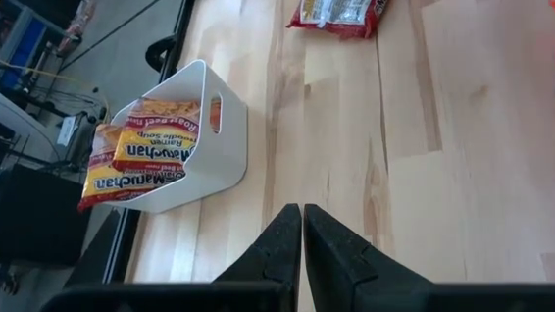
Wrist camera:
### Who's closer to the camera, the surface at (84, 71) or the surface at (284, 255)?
The surface at (284, 255)

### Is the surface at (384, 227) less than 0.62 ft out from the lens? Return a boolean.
False

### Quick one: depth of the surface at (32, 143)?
11.0 ft

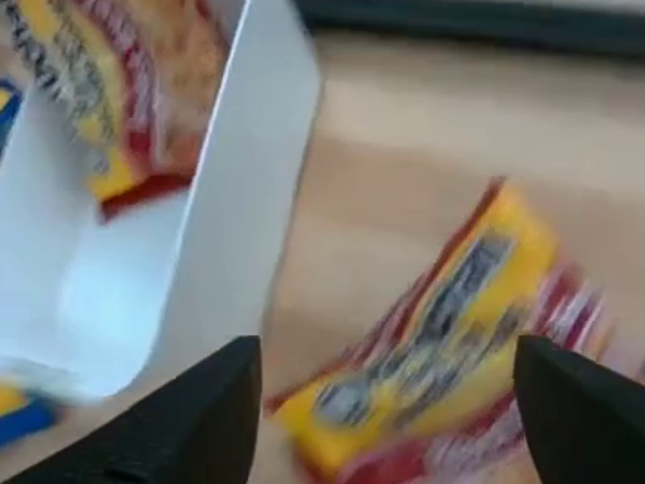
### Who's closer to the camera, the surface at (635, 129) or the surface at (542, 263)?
The surface at (542, 263)

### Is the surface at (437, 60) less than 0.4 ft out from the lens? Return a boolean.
False

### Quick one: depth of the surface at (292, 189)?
0.9 ft

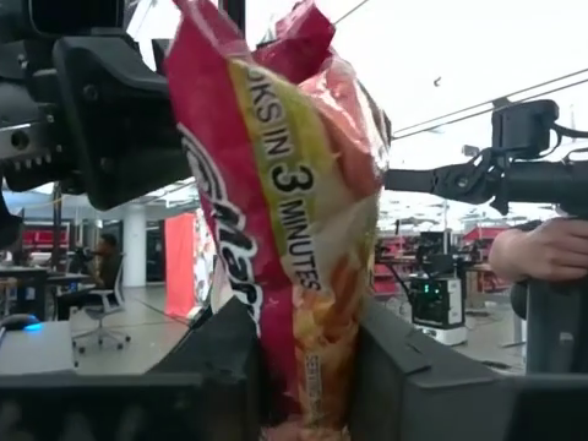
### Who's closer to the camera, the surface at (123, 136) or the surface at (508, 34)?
The surface at (123, 136)

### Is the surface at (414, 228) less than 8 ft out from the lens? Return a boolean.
False

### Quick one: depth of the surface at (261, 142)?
0.2 ft

